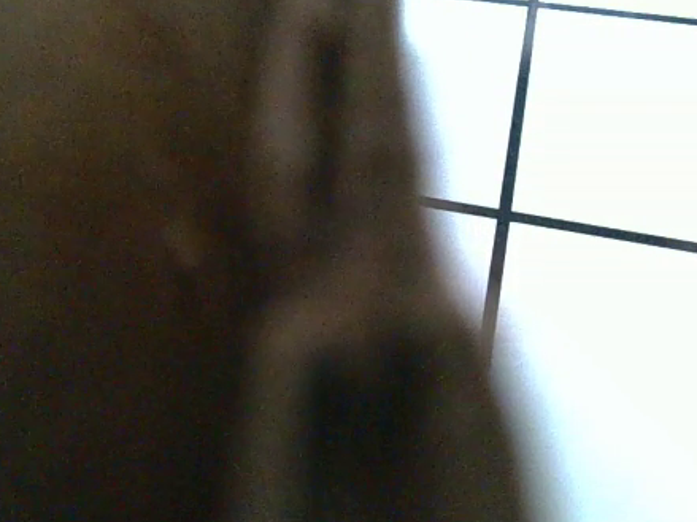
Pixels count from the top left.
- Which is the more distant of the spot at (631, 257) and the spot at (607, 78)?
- The spot at (607, 78)
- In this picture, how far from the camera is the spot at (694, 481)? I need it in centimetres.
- Approx. 15.8 cm
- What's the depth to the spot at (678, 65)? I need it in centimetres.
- Approx. 22.8 cm
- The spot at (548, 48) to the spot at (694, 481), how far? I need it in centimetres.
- Approx. 15.3 cm
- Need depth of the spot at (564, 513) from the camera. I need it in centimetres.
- Approx. 15.5 cm
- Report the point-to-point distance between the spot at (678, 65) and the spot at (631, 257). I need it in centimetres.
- Approx. 8.5 cm
